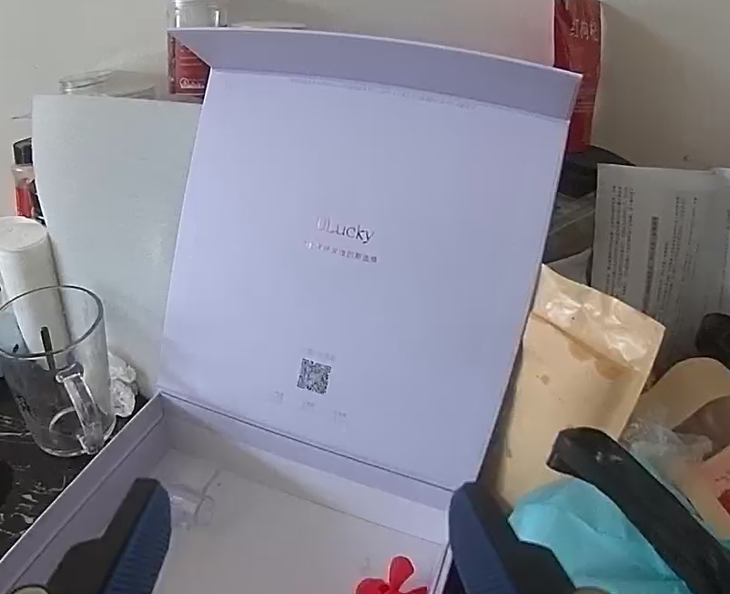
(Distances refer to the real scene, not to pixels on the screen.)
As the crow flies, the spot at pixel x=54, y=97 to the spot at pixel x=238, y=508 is 33.9 cm.
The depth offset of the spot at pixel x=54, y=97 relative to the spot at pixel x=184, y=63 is -8.9 cm.
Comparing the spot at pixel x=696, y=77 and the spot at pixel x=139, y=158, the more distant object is the spot at pixel x=696, y=77.
